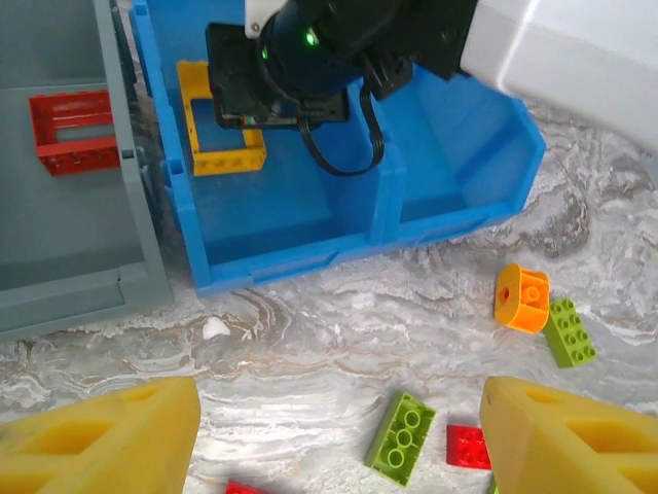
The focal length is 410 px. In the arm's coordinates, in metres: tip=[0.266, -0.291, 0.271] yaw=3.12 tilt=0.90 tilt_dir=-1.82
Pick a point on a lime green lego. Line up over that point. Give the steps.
Lime green lego: pixel (401, 436)
Spot straight below the gripper: (254, 418)
Gap right in the image ≈ 0.117 m
Gap up in the image ≈ -0.012 m
Image right, in the arm's axes = (cos(yaw), sin(yaw)) = (cos(3.12), sin(3.12)) = (-1.000, 0.022)
Image up, in the arm's axes = (-sin(yaw), cos(yaw)) = (-0.022, -1.000)
Move = gap right × image right + gap up × image up = 0.117 × (-1.000, 0.022) + (-0.012) × (-0.022, -1.000) = (-0.117, 0.015) m
New position = tip + move = (0.266, -0.291) + (-0.117, 0.015) = (0.149, -0.276) m
Distance to move = √((-0.117)² + 0.015²) = 0.118 m
Lined up to begin with (within 0.02 m)? 0.118 ≥ 0.02, so no
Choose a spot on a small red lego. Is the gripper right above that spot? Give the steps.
Small red lego: pixel (469, 447)
Spot straight below the gripper: (254, 418)
Gap right in the image ≈ 0.176 m
Gap up in the image ≈ -0.021 m
Image right, in the arm's axes = (cos(yaw), sin(yaw)) = (cos(3.12), sin(3.12)) = (-1.000, 0.022)
Image up, in the arm's axes = (-sin(yaw), cos(yaw)) = (-0.022, -1.000)
Move = gap right × image right + gap up × image up = 0.176 × (-1.000, 0.022) + (-0.021) × (-0.022, -1.000) = (-0.176, 0.025) m
New position = tip + move = (0.266, -0.291) + (-0.176, 0.025) = (0.090, -0.266) m
Distance to move = √((-0.176)² + 0.025²) = 0.178 m
Lined up (within 0.02 m)? 0.178 ≥ 0.02, so no
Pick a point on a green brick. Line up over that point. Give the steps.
Green brick: pixel (570, 332)
Spot straight below the gripper: (254, 418)
Gap right in the image ≈ 0.297 m
Gap up in the image ≈ 0.078 m
Image right, in the arm's axes = (cos(yaw), sin(yaw)) = (cos(3.12), sin(3.12)) = (-1.000, 0.022)
Image up, in the arm's axes = (-sin(yaw), cos(yaw)) = (-0.022, -1.000)
Move = gap right × image right + gap up × image up = 0.297 × (-1.000, 0.022) + 0.078 × (-0.022, -1.000) = (-0.299, -0.071) m
New position = tip + move = (0.266, -0.291) + (-0.299, -0.071) = (-0.033, -0.362) m
Distance to move = √((-0.299)² + (-0.071)²) = 0.307 m
Lined up to begin with (within 0.02 m)? 0.307 ≥ 0.02, so no
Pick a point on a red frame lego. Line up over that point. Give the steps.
Red frame lego: pixel (72, 132)
Spot straight below the gripper: (254, 418)
Gap right in the image ≈ -0.182 m
Gap up in the image ≈ 0.235 m
Image right, in the arm's axes = (cos(yaw), sin(yaw)) = (cos(3.12), sin(3.12)) = (-1.000, 0.022)
Image up, in the arm's axes = (-sin(yaw), cos(yaw)) = (-0.022, -1.000)
Move = gap right × image right + gap up × image up = -0.182 × (-1.000, 0.022) + 0.235 × (-0.022, -1.000) = (0.177, -0.239) m
New position = tip + move = (0.266, -0.291) + (0.177, -0.239) = (0.443, -0.530) m
Distance to move = √(0.177² + (-0.239)²) = 0.297 m
Lined up to begin with (within 0.02 m)? 0.297 ≥ 0.02, so no
